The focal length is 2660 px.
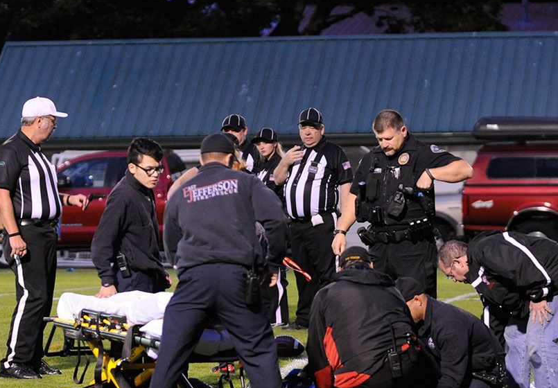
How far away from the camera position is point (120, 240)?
19.2 metres

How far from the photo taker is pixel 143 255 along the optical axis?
757 inches

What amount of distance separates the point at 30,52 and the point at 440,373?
4279cm

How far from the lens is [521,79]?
53.0m

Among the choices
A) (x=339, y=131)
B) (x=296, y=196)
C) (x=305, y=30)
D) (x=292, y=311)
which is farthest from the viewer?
(x=305, y=30)

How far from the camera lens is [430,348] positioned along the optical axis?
16254 mm

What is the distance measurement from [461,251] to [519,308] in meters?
0.81

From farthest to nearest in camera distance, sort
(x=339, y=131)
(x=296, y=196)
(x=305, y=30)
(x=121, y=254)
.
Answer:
(x=305, y=30) > (x=339, y=131) > (x=296, y=196) > (x=121, y=254)

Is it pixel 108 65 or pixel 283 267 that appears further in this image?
pixel 108 65

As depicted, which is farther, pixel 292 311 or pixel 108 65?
pixel 108 65

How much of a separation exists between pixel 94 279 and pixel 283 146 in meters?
14.3

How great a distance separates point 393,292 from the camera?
1553cm

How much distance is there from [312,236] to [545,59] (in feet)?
94.6

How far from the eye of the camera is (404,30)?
241 ft

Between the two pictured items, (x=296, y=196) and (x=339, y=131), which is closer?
(x=296, y=196)

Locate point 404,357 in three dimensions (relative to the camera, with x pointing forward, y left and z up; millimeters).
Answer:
(15085, -712, -926)

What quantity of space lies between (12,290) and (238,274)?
877 inches

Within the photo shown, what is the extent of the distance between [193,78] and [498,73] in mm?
6848

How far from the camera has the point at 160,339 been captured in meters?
15.4

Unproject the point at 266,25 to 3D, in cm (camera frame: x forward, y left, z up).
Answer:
(7299, 34, 464)

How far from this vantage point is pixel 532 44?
5484cm

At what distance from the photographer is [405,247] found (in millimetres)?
19506

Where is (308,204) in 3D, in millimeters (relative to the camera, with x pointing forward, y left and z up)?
(25459, -286, -103)
